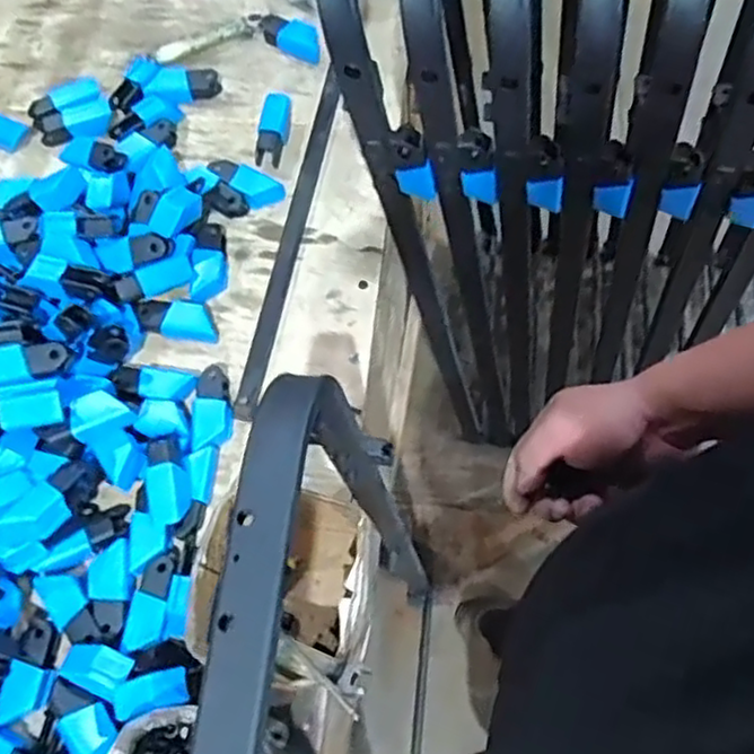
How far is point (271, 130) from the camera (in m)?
0.83
